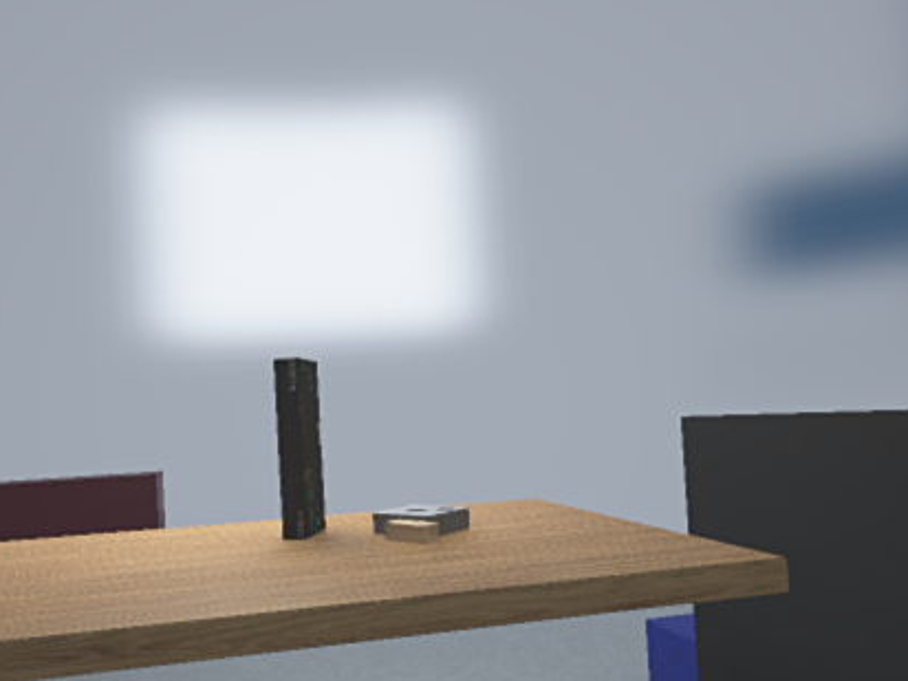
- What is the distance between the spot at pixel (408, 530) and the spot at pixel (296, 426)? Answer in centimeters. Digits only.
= 18.9
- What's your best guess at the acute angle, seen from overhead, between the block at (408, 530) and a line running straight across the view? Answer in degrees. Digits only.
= 44
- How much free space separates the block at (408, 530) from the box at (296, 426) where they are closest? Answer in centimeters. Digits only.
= 10.1
